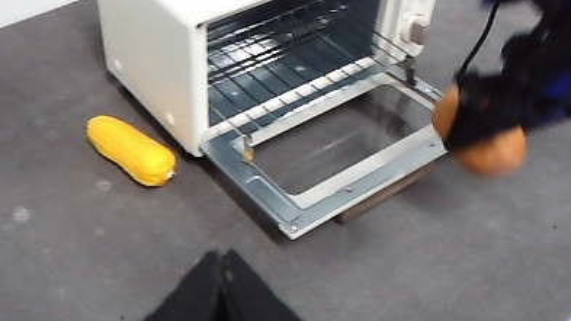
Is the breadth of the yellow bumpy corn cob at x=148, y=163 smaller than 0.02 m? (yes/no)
no
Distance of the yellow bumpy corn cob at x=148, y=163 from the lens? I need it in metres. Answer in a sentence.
From where the picture was taken, the yellow bumpy corn cob at x=148, y=163 is about 0.695 m away.
